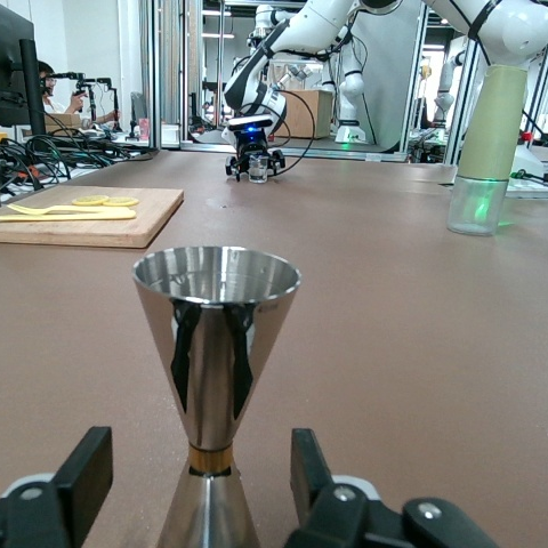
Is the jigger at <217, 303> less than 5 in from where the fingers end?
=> Yes
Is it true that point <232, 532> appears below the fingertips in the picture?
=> Yes
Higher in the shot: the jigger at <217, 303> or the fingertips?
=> The jigger at <217, 303>
